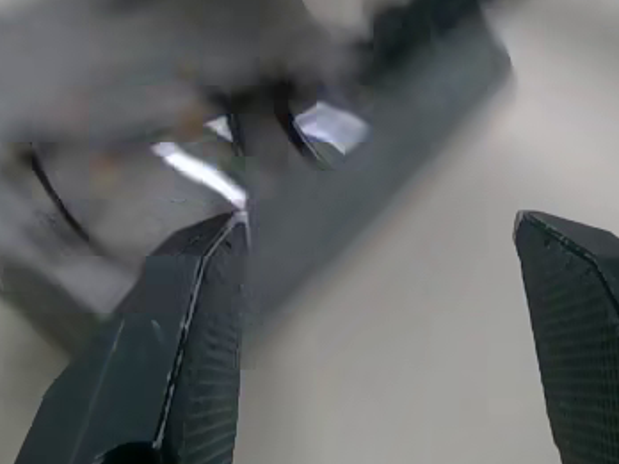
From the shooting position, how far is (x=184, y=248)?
0.085 metres

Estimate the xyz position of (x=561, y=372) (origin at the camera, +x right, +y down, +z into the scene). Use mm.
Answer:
(32, 18, 89)

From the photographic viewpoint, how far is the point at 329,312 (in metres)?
0.196

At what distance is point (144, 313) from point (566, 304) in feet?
0.166

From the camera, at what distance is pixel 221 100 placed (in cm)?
22.6

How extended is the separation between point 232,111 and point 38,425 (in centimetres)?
17.0

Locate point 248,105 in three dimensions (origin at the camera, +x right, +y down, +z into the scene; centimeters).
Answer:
(-2.0, -4.1, 22.6)

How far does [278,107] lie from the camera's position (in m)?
0.226

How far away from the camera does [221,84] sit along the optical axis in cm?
22.9

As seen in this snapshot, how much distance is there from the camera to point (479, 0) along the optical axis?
0.558ft

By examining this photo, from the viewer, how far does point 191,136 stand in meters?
0.217

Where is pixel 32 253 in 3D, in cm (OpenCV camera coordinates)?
(-7.2, 0.5, 18.4)

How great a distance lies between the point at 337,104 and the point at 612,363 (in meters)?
0.166

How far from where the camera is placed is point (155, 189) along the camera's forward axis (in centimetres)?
20.4

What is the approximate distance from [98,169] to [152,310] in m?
0.140

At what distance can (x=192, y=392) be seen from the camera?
70mm
